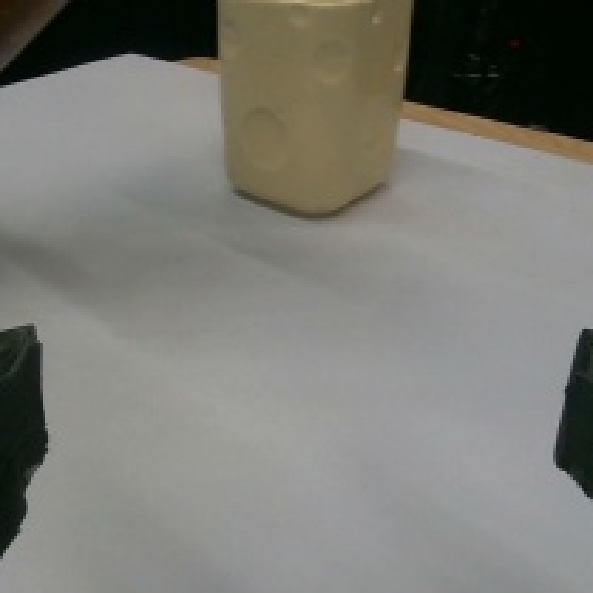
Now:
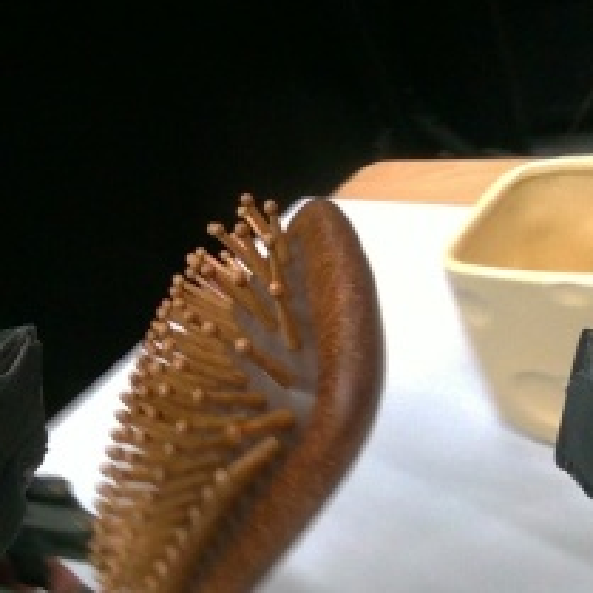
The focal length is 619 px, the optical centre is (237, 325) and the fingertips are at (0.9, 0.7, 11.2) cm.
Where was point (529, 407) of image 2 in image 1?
[246, 153]
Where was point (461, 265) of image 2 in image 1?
out of view
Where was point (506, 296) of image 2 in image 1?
[255, 21]
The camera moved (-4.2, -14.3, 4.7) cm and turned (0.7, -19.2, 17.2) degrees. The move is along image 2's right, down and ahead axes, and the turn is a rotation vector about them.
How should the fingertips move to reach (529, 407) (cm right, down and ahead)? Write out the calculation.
In image 1: (246, 153)
Lens distortion: small
Without the rotation = (246, 153) rotated by (-0.7, 19.2, -17.2) degrees = (404, 126)
Shift in y = 126 - 407 = -281 px
Pixels from centre = 126 - 325 = -199 px
Depth = (focal length * move down - pixels from centre * move ahead) / shift = (619 * (-14.3) - (-199) * 4.7) / (-281) = (-8851.7 - (-935.3)) / (-281) = -7916.4 / (-281) = 28.2 cm
Right of the camera = (x - centre x) * depth / focal length = (529 - 237) * 28.2 / 619 = 13.3 cm
Down from the camera = (y - centre y) * depth / focal length = (407 - 325) * 28.2 / 619 = 3.7 cm
From the fingertips = (right, down, depth) - fingertips = (13.3, 3.7, 28.2) - (0.9, 0.7, 11.2) = (12.4, 3.0, 17.0) cm
Would closing now pinch that exact spot? no
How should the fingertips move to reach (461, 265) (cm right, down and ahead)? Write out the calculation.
In image 1: out of view, so can't triangulate
Estimated depth ~ 25.0 cm
Right of the camera = (x - centre x) * depth / focal length = (461 - 237) * 25.0 / 619 = 9.0 cm
Down from the camera = (y - centre y) * depth / focal length = (265 - 325) * 25.0 / 619 = -2.4 cm
From the fingertips = (right, down, depth) - fingertips = (9.0, -2.4, 25.0) - (0.9, 0.7, 11.2) = (8.1, -3.1, 13.8) cm
Would closing now pinch that exact spot? no
